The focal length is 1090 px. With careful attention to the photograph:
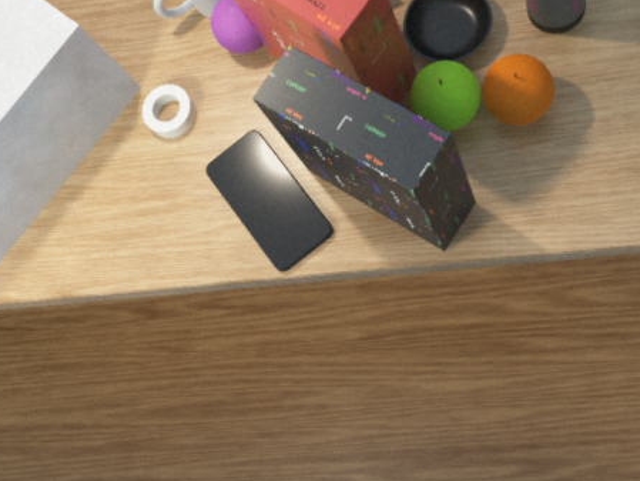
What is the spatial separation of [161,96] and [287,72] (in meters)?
0.27

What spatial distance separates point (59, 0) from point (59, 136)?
0.21 metres

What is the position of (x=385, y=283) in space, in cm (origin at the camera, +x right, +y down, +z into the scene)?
(11.6, 7.6, 194.0)

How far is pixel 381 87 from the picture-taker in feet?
3.46

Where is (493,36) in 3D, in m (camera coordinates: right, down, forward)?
(0.178, -0.209, 1.111)

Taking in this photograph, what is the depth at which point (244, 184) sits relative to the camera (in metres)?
1.13

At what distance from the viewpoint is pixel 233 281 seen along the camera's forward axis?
111.1 centimetres

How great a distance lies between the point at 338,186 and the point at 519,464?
0.89m

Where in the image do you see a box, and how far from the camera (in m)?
(368, 146), 0.897 m

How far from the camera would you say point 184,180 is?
115.2 cm

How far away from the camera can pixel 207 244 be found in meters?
1.13

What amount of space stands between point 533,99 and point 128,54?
45.8 centimetres

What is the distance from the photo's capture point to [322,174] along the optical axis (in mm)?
1087

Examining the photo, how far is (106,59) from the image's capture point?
3.649 feet

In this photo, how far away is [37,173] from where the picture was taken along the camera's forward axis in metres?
1.14
